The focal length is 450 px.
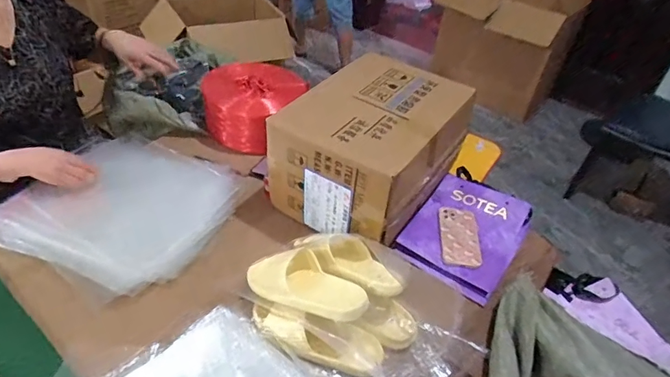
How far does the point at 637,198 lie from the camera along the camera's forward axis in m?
1.818

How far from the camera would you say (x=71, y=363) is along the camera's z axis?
685 mm

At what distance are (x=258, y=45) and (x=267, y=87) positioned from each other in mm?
942

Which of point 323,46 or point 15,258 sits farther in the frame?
point 323,46

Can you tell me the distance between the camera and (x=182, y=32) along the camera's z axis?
171.3 cm

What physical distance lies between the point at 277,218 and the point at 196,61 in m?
0.670

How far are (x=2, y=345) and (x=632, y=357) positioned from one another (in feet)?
3.366

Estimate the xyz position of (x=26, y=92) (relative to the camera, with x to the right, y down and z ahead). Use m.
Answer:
(-0.658, -0.205, 0.958)

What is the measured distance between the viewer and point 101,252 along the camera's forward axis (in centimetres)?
82.7

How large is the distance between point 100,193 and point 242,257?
1.064 ft

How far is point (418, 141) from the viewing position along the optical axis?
820mm

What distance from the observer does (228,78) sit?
1.121 metres

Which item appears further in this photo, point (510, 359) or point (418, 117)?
point (418, 117)

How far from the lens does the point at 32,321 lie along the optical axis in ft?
2.449

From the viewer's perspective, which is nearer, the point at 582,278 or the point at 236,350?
the point at 236,350

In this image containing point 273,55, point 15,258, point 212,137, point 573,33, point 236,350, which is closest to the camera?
point 236,350

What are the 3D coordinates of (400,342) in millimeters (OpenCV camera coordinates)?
(111, 263, 769)

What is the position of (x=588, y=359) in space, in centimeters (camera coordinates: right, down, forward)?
(38.8, 26.2, 68.8)

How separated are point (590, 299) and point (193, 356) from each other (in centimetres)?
84.3

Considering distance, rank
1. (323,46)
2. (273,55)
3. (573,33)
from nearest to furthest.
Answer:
(573,33) < (273,55) < (323,46)

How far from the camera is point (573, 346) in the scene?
2.311 ft

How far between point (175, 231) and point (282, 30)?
130.3 centimetres

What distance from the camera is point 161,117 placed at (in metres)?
1.107
